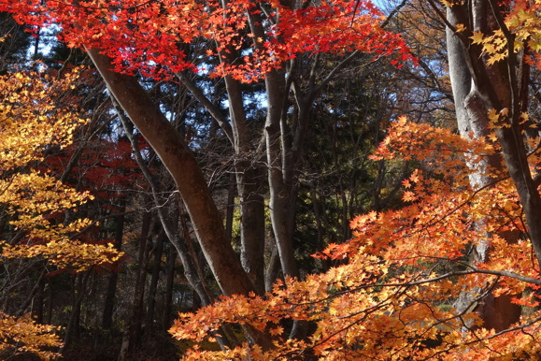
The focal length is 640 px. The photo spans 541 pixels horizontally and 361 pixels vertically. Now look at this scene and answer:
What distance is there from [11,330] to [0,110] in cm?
300

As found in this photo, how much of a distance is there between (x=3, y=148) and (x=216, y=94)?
570 cm

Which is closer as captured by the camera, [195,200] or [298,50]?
[195,200]

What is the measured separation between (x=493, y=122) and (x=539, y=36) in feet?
1.61

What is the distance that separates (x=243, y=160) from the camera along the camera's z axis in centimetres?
806

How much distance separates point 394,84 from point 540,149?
892 centimetres

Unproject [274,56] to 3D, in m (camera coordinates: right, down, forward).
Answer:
(0.04, -1.32, 6.80)

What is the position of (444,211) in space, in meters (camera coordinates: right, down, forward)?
(1.24, 0.22, 4.70)

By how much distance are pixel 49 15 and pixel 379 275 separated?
3535 millimetres

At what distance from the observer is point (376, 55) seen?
1176 cm

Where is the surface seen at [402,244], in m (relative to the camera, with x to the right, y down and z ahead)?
(0.97, 0.47, 4.85)

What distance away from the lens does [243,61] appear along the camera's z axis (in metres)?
8.21

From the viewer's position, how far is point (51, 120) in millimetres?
9921

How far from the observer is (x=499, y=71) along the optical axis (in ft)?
17.9

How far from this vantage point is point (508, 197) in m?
4.67

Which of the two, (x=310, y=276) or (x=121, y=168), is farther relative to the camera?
(x=121, y=168)

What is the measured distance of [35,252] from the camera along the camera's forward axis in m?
8.33

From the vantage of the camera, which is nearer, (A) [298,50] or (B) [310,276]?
(B) [310,276]

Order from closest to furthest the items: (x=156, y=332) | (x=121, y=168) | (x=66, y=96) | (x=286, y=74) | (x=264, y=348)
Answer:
(x=264, y=348) < (x=286, y=74) < (x=66, y=96) < (x=121, y=168) < (x=156, y=332)

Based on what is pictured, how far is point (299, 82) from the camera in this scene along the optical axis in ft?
31.1

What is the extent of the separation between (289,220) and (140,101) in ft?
11.1

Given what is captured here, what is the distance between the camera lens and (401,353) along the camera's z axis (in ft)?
18.2

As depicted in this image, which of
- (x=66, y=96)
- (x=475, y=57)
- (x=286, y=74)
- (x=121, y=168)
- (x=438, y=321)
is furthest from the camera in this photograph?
(x=121, y=168)
